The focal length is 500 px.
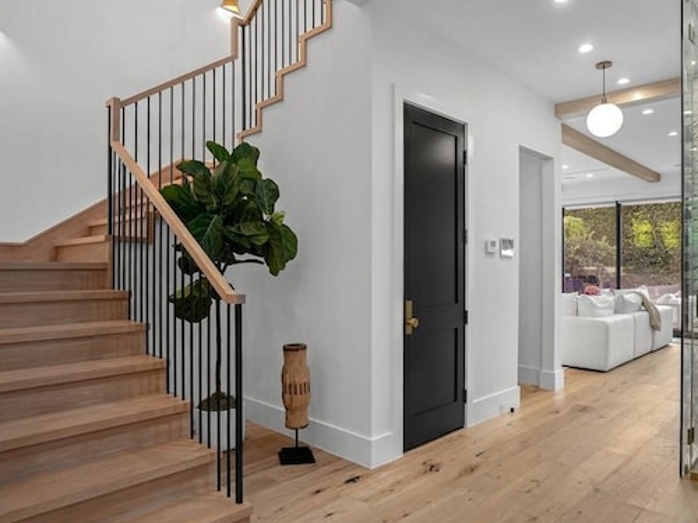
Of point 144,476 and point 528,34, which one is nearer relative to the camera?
point 144,476

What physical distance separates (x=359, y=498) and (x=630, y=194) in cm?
936

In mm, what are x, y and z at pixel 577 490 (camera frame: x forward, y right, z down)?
(2798, 1275, 1278)

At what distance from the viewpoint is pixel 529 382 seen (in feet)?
17.0

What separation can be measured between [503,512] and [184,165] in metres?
2.71

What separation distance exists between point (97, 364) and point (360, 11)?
2.66 m

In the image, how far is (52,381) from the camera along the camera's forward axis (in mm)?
2450

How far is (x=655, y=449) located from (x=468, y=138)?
2566 millimetres

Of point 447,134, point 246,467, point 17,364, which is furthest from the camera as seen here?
point 447,134

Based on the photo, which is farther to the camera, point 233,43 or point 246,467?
point 233,43

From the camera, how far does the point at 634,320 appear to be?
21.6ft

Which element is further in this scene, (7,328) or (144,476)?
(7,328)

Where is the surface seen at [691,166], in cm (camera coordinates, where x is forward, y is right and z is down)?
(293, 201, -56)

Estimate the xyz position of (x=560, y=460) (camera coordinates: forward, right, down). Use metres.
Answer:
(3.21, 1.36, 1.28)

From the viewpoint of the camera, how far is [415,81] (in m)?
3.44

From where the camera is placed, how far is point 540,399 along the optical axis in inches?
183

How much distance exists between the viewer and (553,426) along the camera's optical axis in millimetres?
3897

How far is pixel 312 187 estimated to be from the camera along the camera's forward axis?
3517mm

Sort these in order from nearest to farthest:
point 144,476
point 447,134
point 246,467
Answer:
point 144,476
point 246,467
point 447,134

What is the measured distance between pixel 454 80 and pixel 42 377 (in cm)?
332

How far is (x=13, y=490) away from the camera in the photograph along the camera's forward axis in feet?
6.66

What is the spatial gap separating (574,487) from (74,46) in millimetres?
5220

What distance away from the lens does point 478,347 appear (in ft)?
13.1
